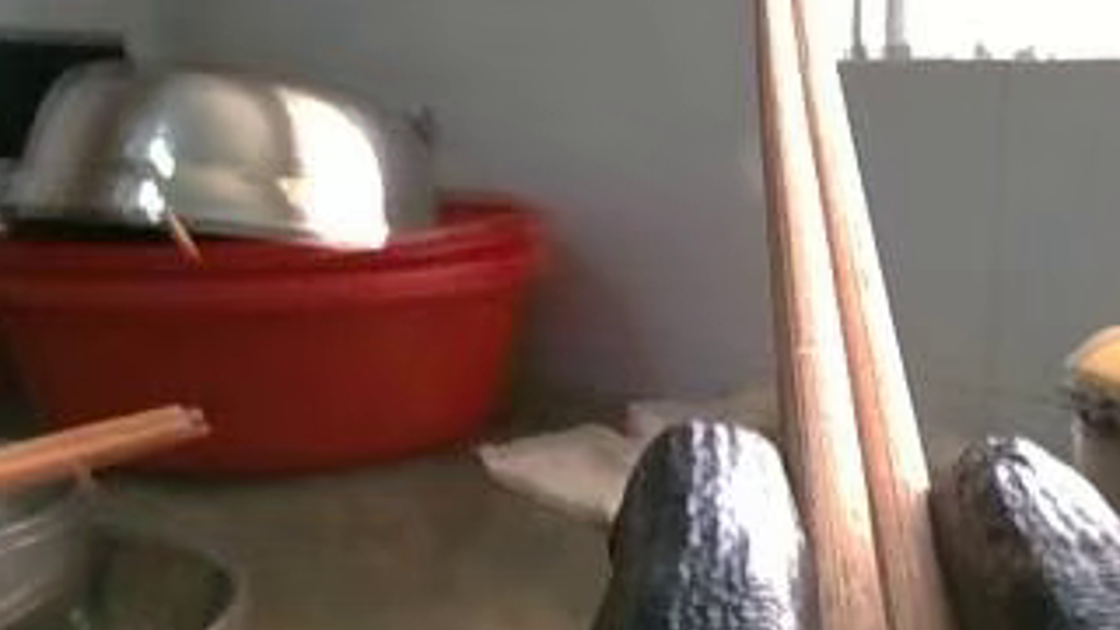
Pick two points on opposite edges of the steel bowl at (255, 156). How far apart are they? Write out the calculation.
Actual span ~ 18.5 cm
Endpoints: (30, 138), (428, 170)
Span in the image = sqrt((428 - 30)**2 + (170 - 138)**2) = 399 px
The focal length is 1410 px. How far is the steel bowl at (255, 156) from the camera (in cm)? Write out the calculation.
Distance from the camera = focal length * actual span / span in the image = 1410 * 18.5 / 399 = 65.4 cm
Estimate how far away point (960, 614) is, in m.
0.086
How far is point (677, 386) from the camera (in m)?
0.771
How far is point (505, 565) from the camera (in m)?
0.513
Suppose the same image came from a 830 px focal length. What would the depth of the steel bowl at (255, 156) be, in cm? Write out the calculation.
Distance from the camera = focal length * actual span / span in the image = 830 * 18.5 / 399 = 38.5 cm
